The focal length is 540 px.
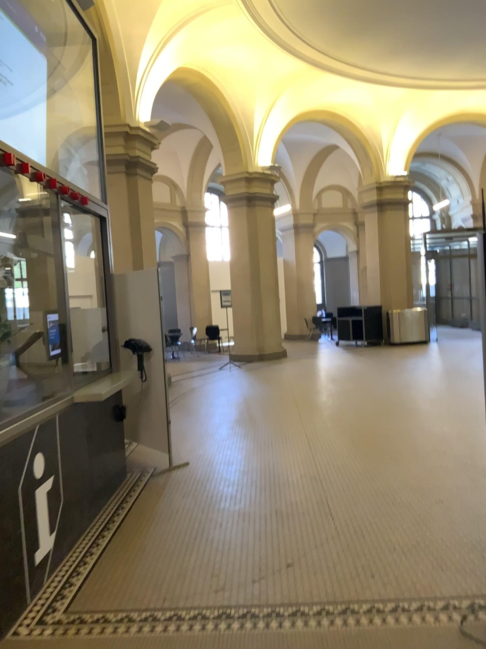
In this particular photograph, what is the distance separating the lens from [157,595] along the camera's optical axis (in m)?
2.95

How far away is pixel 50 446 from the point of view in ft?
10.7

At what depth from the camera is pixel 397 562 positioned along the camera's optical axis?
3.14 meters

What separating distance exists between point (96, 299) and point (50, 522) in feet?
6.91

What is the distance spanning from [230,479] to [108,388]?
1.38 metres

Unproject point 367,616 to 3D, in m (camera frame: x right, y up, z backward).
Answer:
(0.61, -1.46, -2.65)

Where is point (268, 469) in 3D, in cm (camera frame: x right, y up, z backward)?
(24, -139, -495)

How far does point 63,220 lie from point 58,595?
92.3 inches

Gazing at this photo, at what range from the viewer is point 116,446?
4.77 metres

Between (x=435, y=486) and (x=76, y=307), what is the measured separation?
3.14 m

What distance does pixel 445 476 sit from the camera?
448 centimetres

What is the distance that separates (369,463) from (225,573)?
2.17 meters

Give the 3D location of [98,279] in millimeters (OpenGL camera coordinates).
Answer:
(-1304, 350, -4926)

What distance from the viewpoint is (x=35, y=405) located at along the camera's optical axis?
3.13 meters

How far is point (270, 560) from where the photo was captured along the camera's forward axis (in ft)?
10.7

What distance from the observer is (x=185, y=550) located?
347cm

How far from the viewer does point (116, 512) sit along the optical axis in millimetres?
4145

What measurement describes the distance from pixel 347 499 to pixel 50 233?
9.57 ft
